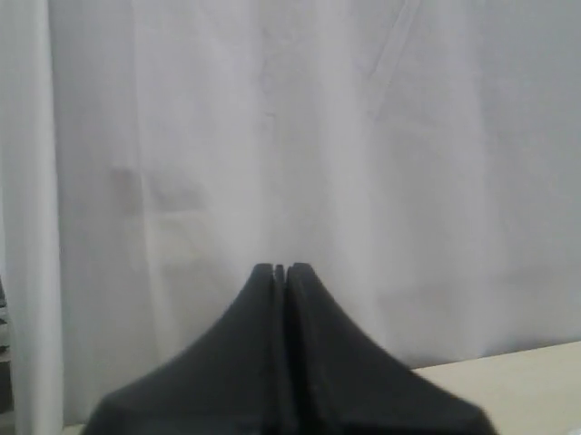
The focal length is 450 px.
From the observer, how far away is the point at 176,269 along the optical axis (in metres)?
0.646

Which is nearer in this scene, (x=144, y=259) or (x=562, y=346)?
(x=144, y=259)

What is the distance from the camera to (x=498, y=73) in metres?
0.692

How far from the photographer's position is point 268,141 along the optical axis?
25.62 inches

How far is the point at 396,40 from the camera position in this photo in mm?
668

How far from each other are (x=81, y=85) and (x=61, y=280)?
0.883 ft

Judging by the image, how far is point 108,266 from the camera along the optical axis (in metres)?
0.634

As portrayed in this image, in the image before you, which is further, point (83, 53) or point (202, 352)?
point (83, 53)

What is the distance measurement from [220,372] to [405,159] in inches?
25.69

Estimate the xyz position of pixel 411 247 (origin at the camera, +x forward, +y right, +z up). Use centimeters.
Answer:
(69.7, 19.2, -7.9)

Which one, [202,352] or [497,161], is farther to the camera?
[497,161]

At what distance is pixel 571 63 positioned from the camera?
0.706 metres

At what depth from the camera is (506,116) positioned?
0.700 meters

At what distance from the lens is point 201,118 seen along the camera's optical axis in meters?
0.636

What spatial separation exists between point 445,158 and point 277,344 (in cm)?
65.4

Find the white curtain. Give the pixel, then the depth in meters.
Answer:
[390, 135], 0.678 meters

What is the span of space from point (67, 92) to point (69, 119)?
0.035 meters

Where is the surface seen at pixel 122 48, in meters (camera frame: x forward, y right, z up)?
(0.615, -0.227, 0.203)
